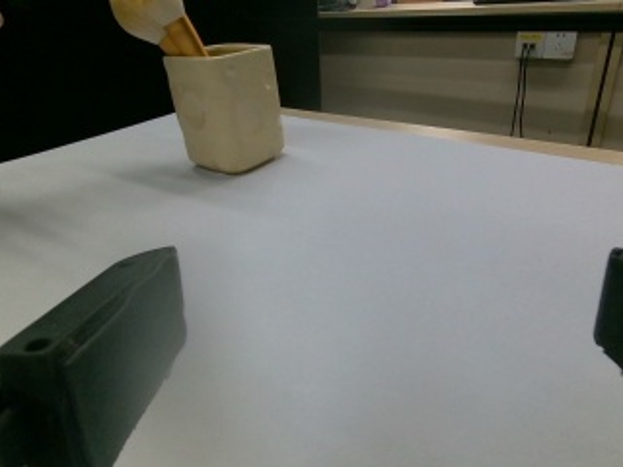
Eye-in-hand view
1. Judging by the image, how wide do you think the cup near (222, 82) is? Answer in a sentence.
In reality, the cup near (222, 82) is 0.096 m wide.
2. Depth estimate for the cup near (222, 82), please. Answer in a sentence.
The z-distance from the camera to the cup near (222, 82) is 0.364 m.
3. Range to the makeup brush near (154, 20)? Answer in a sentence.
Judging by eye, the makeup brush near (154, 20) is 0.359 m from the camera.
